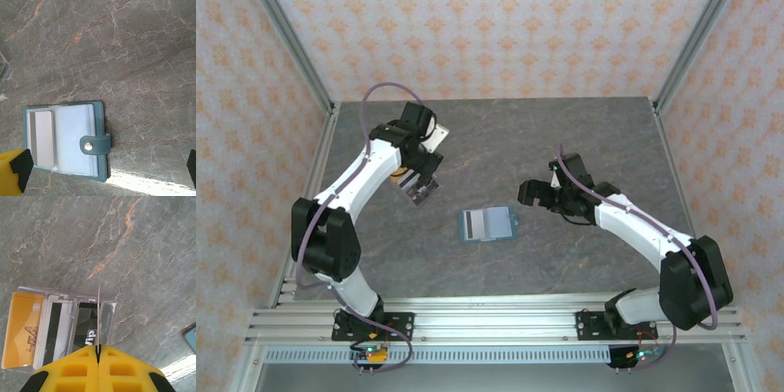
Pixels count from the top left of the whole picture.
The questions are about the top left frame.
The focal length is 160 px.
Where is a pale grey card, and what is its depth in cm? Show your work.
Position in the image: (44, 139)
Edge pixels: (39, 111), (41, 167)
Apparent span = √((41 − 39)² + (167 − 111)²) = 56 px
True span ≈ 8.9 cm
Distance from the camera = focal length × true span / apparent span = 160 × 8.9 / 56 = 25.4 cm
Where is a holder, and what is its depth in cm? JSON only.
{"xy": [66, 141], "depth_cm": 22.8}
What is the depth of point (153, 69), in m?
0.186
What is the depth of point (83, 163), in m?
0.217
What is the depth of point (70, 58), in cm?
24.3
